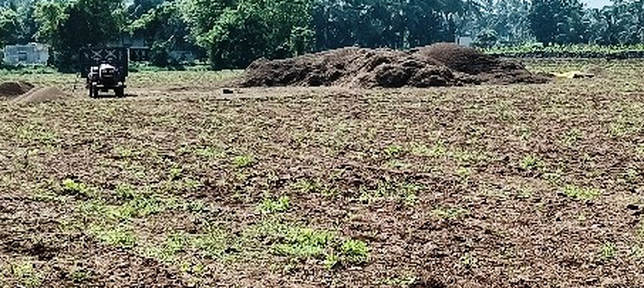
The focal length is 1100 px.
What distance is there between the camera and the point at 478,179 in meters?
17.6

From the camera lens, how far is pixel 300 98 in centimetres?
4052

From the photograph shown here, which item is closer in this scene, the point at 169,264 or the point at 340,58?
the point at 169,264

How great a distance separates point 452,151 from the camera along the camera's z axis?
2152 centimetres

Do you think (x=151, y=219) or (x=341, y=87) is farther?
(x=341, y=87)

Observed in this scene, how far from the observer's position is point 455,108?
109ft

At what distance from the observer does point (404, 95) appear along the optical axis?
134 feet

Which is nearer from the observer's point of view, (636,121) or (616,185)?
(616,185)

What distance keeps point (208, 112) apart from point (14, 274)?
22581 mm

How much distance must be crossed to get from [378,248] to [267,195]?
4.09 m

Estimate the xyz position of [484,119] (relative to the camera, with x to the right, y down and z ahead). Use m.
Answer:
(4.28, -0.64, 28.89)

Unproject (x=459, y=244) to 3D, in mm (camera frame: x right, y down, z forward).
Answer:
(1556, 1140, 12386)

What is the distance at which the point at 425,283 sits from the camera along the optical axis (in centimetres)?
1062

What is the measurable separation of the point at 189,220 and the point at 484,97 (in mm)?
26315

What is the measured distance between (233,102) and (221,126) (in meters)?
10.7

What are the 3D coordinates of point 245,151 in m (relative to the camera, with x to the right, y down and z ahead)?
(-1.52, 0.14, 22.00)

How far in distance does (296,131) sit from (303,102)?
11.4 m

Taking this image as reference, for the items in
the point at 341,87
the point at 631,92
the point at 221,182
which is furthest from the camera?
the point at 341,87

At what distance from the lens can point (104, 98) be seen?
4187 cm

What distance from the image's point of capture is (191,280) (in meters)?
10.8

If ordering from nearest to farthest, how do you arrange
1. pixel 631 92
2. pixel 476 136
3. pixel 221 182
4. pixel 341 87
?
pixel 221 182 < pixel 476 136 < pixel 631 92 < pixel 341 87

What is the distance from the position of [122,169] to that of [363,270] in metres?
8.93

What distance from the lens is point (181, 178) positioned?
58.8 ft
